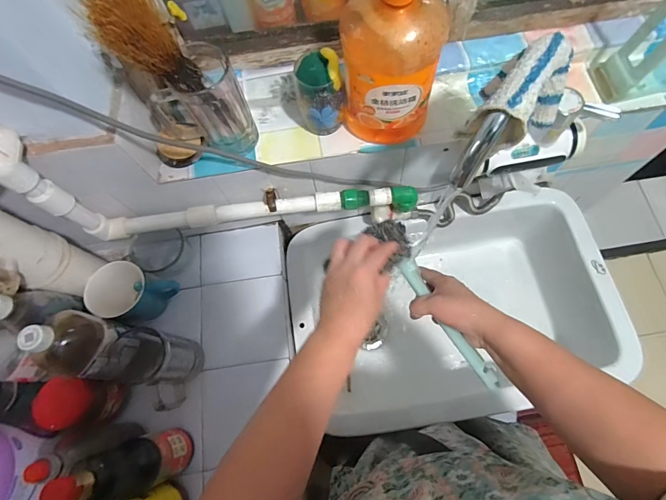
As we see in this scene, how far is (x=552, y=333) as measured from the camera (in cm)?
81.6

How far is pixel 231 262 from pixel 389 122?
394 mm

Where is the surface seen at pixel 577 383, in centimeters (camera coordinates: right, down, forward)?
(22.7, 12.4, 32.5)

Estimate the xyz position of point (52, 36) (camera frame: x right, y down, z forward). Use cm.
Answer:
(-28.9, -22.1, 39.7)

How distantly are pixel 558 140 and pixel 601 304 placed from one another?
341mm

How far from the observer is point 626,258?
1.464 metres

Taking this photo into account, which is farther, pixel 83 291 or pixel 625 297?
pixel 625 297

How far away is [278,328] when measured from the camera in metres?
0.658

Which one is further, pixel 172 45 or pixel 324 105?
pixel 324 105

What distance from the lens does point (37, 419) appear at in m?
0.516

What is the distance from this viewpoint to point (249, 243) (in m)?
0.715

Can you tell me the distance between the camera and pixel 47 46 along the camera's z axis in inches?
15.34

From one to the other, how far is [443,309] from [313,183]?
12.44 inches

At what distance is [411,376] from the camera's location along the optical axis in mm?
804

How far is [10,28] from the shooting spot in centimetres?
35.1

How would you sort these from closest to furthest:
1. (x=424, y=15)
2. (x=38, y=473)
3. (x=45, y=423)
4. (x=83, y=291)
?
(x=424, y=15) < (x=38, y=473) < (x=45, y=423) < (x=83, y=291)

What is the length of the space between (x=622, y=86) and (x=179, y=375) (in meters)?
0.805

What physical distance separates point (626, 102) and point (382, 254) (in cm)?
47.8

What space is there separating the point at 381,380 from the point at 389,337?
9.6cm

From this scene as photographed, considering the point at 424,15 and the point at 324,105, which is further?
the point at 324,105

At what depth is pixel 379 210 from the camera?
2.223 feet

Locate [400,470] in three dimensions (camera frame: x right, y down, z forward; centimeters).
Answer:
(6.9, 22.3, 36.5)

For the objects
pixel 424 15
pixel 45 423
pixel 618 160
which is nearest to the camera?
pixel 424 15
